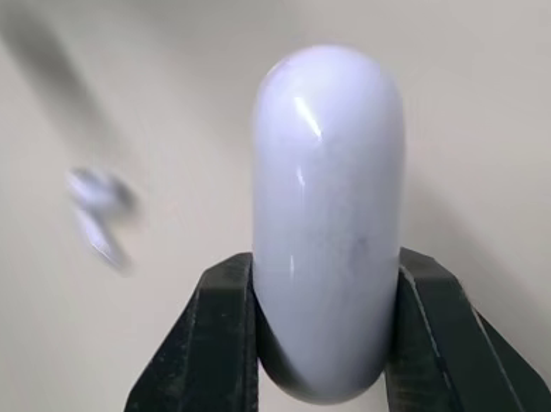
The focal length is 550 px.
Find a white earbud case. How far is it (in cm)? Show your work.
Pixel: (327, 196)
Opposite edges: (253, 224), (399, 225)
Span in the image = sqrt((399 - 253)^2 + (225 - 224)^2) = 146 px
Actual span: about 2.0 cm
Depth = focal length * actual span / span in the image = 550 * 2.0 / 146 = 7.5 cm
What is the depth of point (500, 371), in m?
0.064
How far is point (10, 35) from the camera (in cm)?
22.1
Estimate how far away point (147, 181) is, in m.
0.190
